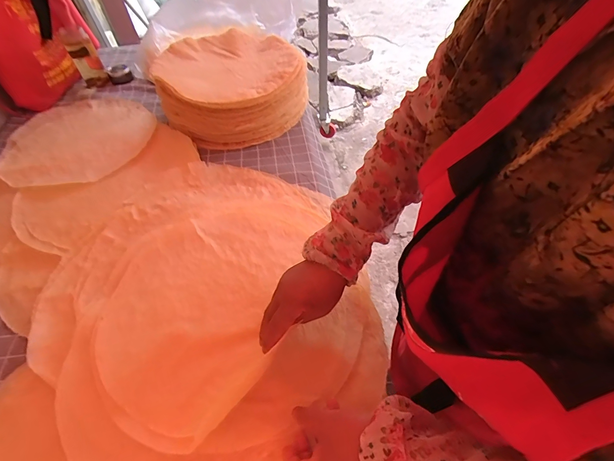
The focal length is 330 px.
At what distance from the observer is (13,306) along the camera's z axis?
0.547m

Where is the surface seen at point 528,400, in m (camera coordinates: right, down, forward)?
(0.137, 0.105, 0.202)

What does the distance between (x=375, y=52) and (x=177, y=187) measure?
2322mm

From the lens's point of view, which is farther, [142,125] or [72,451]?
[142,125]

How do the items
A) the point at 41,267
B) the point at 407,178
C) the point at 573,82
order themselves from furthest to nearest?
the point at 41,267
the point at 407,178
the point at 573,82

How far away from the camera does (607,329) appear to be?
0.502 ft

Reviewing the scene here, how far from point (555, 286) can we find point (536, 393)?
0.075 meters

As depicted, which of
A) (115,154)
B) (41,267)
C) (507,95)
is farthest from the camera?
(115,154)

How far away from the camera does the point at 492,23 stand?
7.82 inches

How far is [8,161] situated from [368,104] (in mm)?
1847

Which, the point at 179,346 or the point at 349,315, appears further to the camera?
the point at 349,315

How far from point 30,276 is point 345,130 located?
5.551ft

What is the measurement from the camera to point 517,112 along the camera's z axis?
196 mm

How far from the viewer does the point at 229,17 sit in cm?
118.8

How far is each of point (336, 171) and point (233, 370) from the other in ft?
4.722

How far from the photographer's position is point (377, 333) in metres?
0.492

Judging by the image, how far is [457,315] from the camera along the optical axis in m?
0.254

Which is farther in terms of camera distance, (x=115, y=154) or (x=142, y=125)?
(x=142, y=125)

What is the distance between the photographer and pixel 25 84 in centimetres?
88.4

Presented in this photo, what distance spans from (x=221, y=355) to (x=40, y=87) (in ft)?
3.168

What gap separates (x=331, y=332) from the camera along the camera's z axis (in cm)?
48.6

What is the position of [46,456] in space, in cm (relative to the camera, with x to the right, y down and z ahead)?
(-31.6, 27.4, 39.8)

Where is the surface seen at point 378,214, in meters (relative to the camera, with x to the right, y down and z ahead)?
(0.087, -0.019, 0.400)
